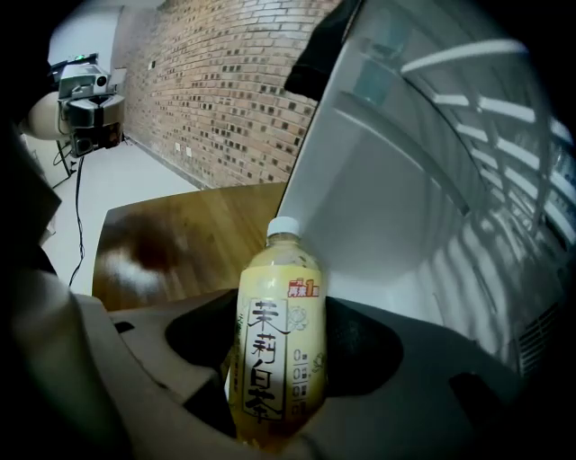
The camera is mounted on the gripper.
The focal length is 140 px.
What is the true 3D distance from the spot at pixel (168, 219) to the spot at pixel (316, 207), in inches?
11.8 inches
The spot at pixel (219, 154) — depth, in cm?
103.1 centimetres
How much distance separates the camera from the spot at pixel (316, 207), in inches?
4.7 inches
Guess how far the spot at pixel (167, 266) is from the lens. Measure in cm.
18.2 centimetres
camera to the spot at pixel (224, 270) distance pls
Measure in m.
0.210 metres
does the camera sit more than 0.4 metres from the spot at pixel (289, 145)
yes
